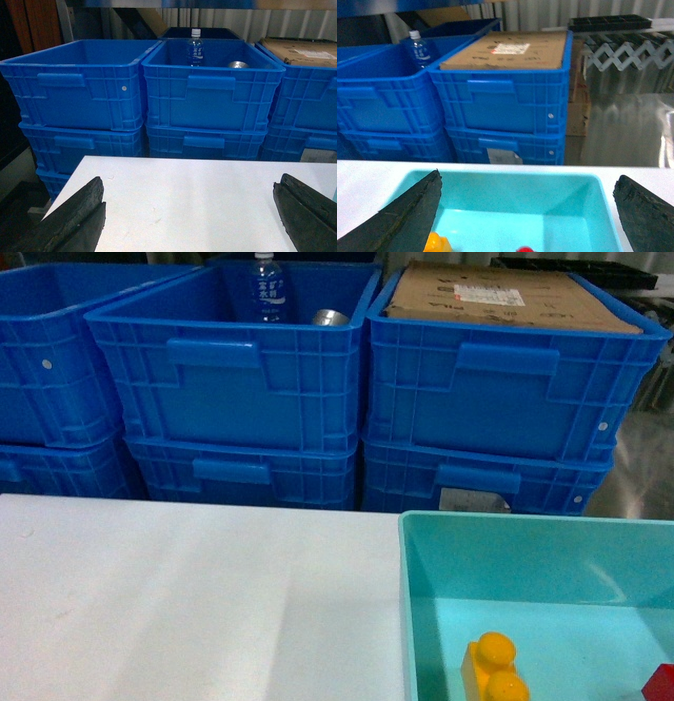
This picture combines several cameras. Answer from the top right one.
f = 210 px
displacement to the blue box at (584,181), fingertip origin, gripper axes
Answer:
Right 10.7 centimetres, then down 16.3 centimetres, then forward 17.0 centimetres.
